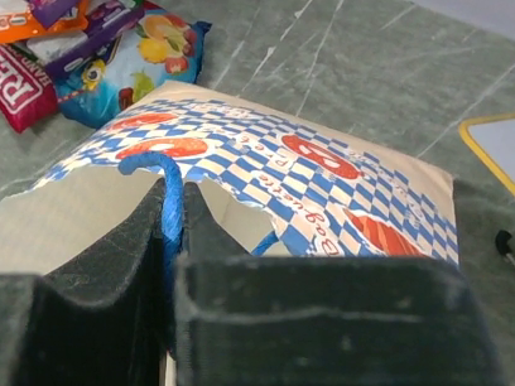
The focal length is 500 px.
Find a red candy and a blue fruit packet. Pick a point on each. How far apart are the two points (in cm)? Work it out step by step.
Red candy: at (23, 90), depth ≈ 60.6 cm
Blue fruit packet: at (159, 51), depth ≈ 59.8 cm
Offset across the image ≈ 17.4 cm
Depth offset = 60.6 − 59.8 = 0.8 cm
Straight-line distance = √(offset across the image² + depth offset²) = √(17.4² + 0.8²) = 17.4 cm
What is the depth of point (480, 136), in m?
0.415
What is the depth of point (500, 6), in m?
0.598
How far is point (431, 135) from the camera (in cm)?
56.1
